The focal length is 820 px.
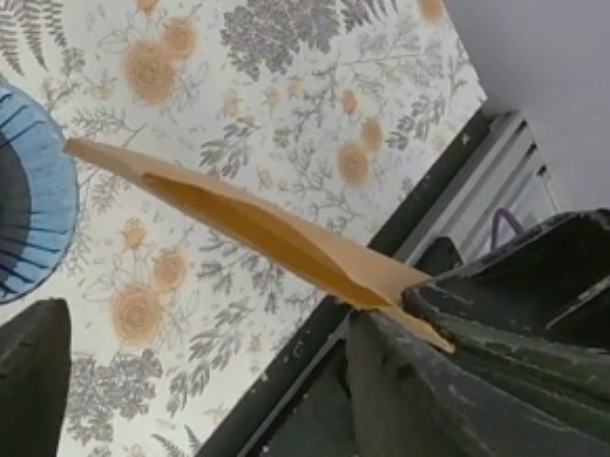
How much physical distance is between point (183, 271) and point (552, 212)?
0.535m

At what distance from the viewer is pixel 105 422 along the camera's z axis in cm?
52.9

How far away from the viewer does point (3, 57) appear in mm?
496

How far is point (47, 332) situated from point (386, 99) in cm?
67.0

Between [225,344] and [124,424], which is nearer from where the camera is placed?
[124,424]

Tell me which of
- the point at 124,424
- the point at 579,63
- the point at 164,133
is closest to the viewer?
the point at 124,424

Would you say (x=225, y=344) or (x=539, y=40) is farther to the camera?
(x=539, y=40)

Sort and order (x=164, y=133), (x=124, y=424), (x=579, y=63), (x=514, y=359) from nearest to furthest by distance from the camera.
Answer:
(x=514, y=359) → (x=124, y=424) → (x=164, y=133) → (x=579, y=63)

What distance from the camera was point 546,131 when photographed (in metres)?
0.936

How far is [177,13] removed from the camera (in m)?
0.601

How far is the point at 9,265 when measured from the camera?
0.345 metres

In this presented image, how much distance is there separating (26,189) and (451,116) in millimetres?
565

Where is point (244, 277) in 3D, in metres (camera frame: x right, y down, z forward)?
(-0.048, 0.037, 0.627)

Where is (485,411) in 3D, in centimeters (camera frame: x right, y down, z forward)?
(2.0, 2.1, 9.5)

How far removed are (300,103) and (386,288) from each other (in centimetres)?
50.1

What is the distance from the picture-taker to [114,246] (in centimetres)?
54.4

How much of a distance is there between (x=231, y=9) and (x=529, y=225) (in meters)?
0.452

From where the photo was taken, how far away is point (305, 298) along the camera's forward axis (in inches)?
26.48

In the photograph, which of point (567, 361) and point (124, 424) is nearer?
point (567, 361)

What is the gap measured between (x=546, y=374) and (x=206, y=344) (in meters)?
0.412

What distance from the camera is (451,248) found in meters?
0.805

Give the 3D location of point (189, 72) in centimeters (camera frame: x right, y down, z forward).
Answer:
(-8.7, -11.7, 60.5)

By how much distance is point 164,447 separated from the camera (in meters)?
0.560
